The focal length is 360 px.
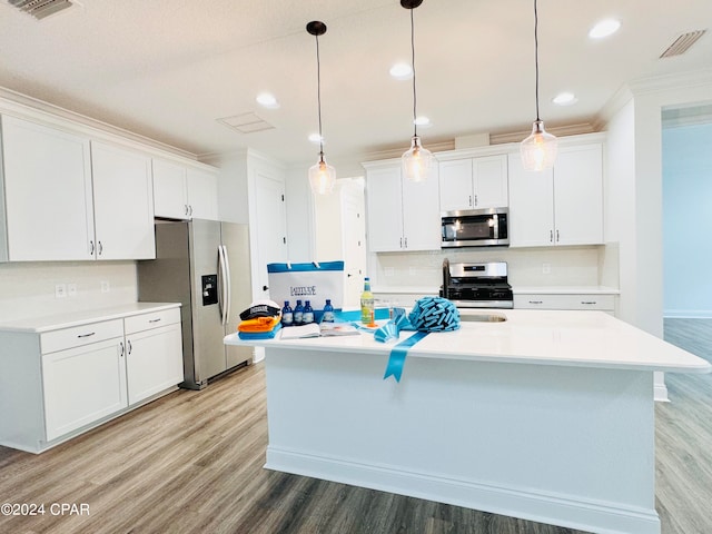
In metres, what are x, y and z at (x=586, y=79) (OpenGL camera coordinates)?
(1.84, 1.49, -2.85)

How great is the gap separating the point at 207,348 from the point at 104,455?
1.34 metres

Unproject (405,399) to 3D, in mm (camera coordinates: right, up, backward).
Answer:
(263, -707, -1899)

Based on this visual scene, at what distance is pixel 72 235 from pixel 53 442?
60.7 inches

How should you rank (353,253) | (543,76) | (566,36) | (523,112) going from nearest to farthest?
(566,36) < (543,76) < (523,112) < (353,253)

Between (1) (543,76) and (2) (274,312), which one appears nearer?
(2) (274,312)

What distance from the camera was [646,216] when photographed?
2.97 meters

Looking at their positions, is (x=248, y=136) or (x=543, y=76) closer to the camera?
(x=543, y=76)

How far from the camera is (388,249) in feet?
14.1

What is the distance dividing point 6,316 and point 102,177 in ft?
4.26

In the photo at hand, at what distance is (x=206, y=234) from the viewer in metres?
3.64

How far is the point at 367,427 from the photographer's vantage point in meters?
1.98

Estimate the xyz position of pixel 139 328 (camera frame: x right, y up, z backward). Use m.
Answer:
(-1.89, -0.54, -3.13)

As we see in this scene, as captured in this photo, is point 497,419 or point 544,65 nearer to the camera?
point 497,419

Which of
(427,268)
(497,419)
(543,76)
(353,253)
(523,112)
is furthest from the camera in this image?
(353,253)

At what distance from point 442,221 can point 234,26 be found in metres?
2.74

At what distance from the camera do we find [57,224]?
9.09 ft

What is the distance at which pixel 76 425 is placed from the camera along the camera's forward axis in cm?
261

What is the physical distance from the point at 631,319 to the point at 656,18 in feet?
7.38

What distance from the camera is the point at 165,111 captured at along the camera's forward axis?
3188 millimetres

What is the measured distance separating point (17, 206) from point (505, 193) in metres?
4.25

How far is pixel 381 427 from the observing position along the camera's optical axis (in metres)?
1.95

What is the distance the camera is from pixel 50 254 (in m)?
2.73
